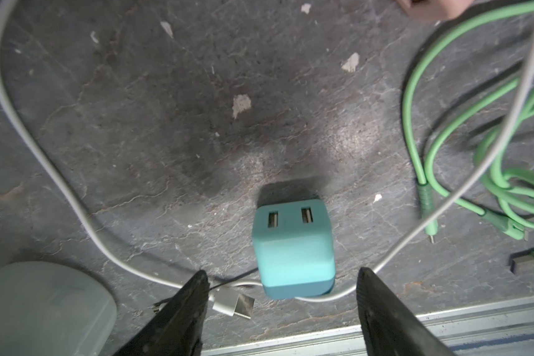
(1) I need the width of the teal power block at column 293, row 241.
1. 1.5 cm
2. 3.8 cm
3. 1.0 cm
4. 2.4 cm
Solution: 2
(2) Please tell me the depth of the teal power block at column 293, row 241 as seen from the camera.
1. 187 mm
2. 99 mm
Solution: 2
